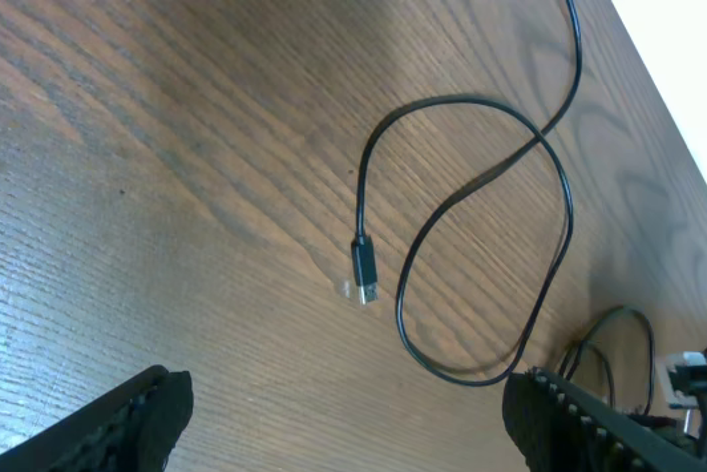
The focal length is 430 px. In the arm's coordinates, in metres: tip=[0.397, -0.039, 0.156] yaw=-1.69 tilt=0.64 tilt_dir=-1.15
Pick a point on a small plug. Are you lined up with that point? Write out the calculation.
Small plug: at (363, 245)
Spot straight below the gripper: (184, 263)
Offset right in the picture ≈ 0.113 m
Offset up in the picture ≈ 0.002 m
Picture right, in the arm's axes = (cos(yaw), sin(yaw)) = (cos(-1.69), sin(-1.69)) = (-0.119, -0.993)
Picture up, in the arm's axes = (-sin(yaw), cos(yaw)) = (0.993, -0.119)
Move = offset right * picture right + offset up * picture up = 0.113 * (-0.119, -0.993) + 0.002 * (0.993, -0.119) = (-0.011, -0.112) m
New position = tip + move = (0.397, -0.039) + (-0.011, -0.112) = (0.386, -0.151) m
Length of the move = sqrt((-0.011)^2 + (-0.112)^2) = 0.113 m
Lined up (within 0.02 m)? 0.113 >= 0.02, so no
